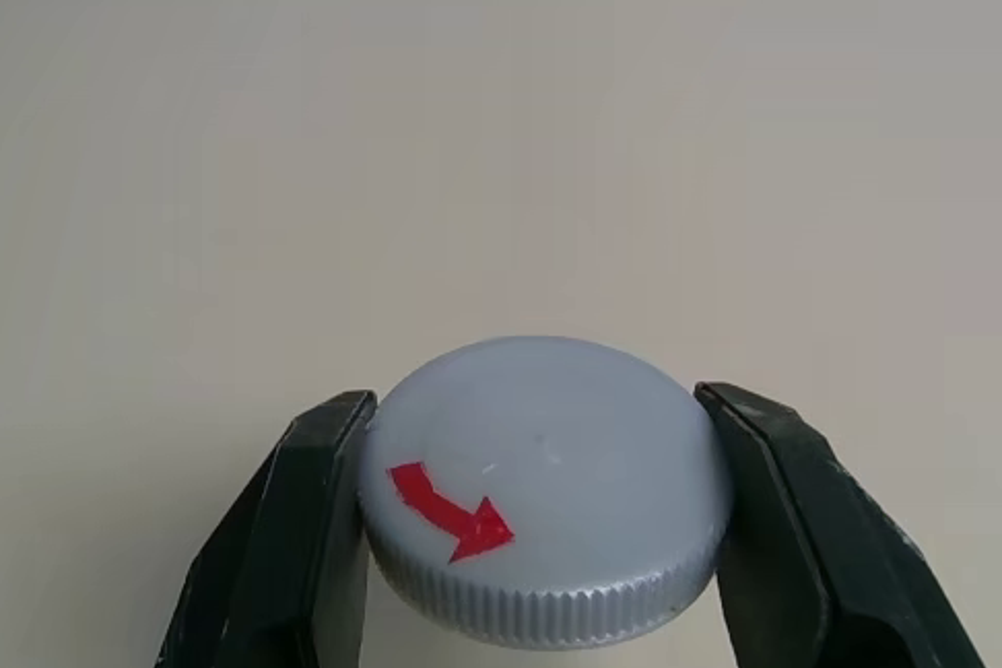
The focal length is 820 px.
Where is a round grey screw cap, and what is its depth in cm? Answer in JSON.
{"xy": [545, 487], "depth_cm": 10.1}
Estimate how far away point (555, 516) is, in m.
0.098
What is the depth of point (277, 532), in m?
0.089
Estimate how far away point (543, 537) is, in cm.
9.6
